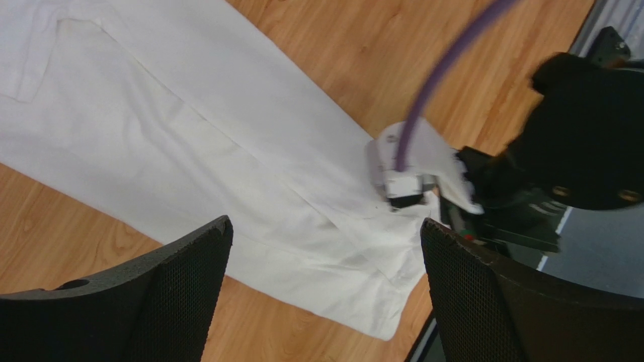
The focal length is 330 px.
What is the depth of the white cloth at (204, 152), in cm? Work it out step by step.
Actual span ≈ 22.3 cm
Edge pixels: (160, 242), (263, 34)
Span in the image = √((263 - 160)² + (242 - 34)²) = 232 px
Depth = focal length · actual span / span in the image = 330 · 22.3 / 232 = 31.7 cm
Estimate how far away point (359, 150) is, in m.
0.367
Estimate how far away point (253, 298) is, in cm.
35.1
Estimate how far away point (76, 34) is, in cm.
26.5
